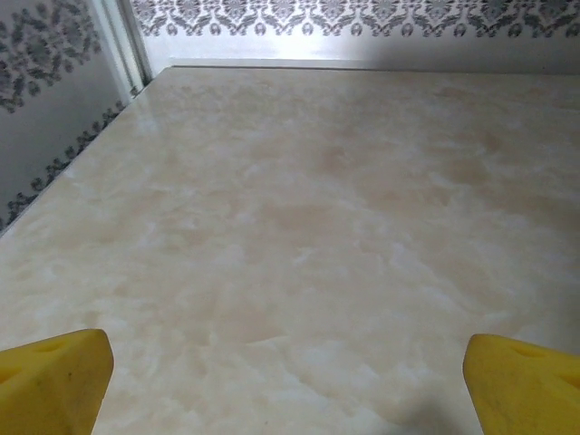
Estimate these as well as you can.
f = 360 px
At what distance from the camera does the point at x=547, y=352 appear (cm)? A rough figure will do. Leave out the unit.
=> 8
Would you say the point at x=40, y=285 is behind the point at x=37, y=207, depth-wise, from the camera's view?
=> Nope
Of the two, the point at x=441, y=182 and the point at x=129, y=369, which is closest to the camera?
=> point at x=129, y=369
What's the as-the-crow-flies distance from the point at x=441, y=182 to the point at x=129, y=369 (cm)? A rough figure will do. Leave out the unit.
=> 26
Along the viewing direction, how far away is the point at x=63, y=375 (cm)? A rough figure will do. Leave out the unit.
=> 8
What's the depth to the point at x=322, y=151 (cm)? A rough figure will do. Leave out the unit.
=> 32
What is the distance between the point at x=322, y=151 and the point at x=63, y=375, measured point to point (cm)? A rough figure will do. Leave out the unit.
=> 28
